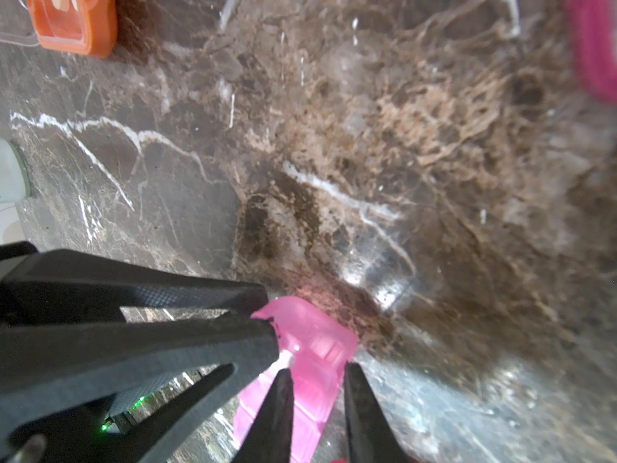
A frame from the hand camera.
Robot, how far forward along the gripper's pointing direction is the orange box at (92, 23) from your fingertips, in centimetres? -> 8.0 cm.
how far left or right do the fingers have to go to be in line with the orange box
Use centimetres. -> 10.4 cm left.
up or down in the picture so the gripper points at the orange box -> Up.
